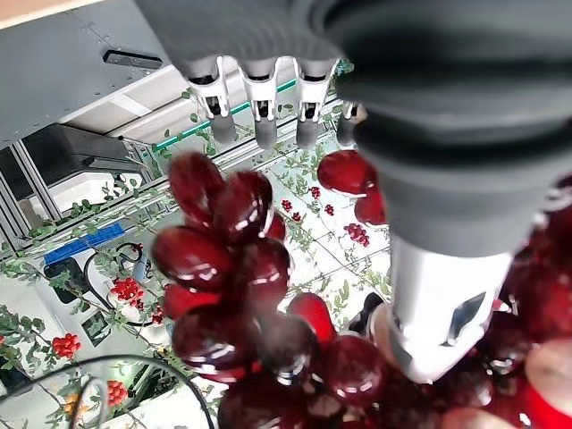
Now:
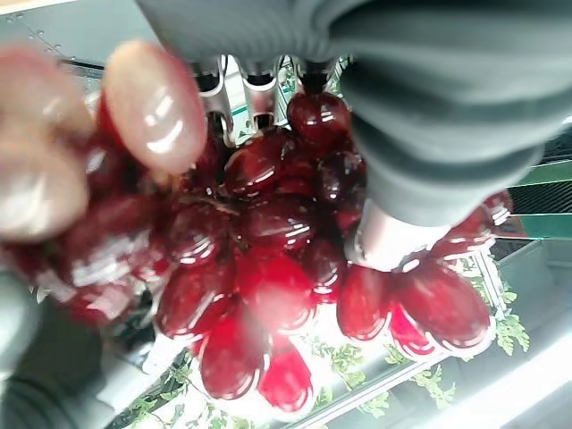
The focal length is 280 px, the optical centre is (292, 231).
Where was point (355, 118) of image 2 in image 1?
on the gripper
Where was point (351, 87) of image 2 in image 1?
on the gripper
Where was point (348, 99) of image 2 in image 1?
on the gripper
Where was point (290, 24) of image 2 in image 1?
on the gripper
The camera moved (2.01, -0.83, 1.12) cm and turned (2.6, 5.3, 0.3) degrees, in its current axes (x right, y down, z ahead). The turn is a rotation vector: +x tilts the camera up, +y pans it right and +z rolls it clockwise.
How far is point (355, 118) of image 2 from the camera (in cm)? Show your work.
In image 1: it moves with the camera, so can't triangulate
Depth: about 6.4 cm
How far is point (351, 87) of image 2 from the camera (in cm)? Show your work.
In image 1: it moves with the camera, so can't triangulate
Depth: about 5.8 cm
